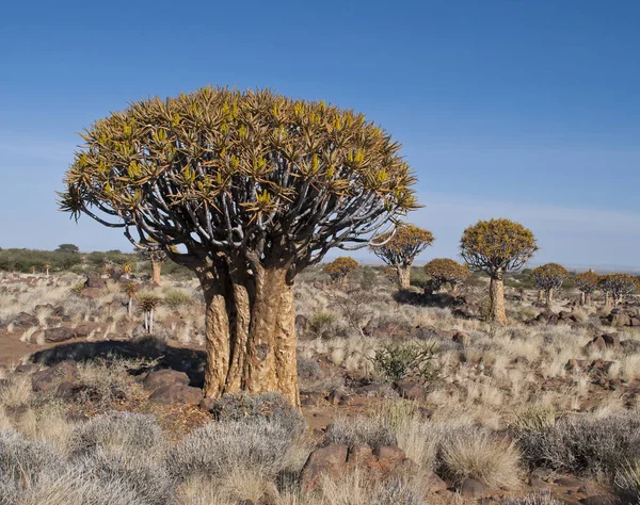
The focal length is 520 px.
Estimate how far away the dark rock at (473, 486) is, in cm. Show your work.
Edges: (459, 489), (487, 489)
Physical size ≈ 25.4 cm
Size in pixels = 487 − 459 = 28 px
Distance = focal length × physical size ÷ size in pixels = 520 × 25.4 ÷ 28 = 471.7 cm
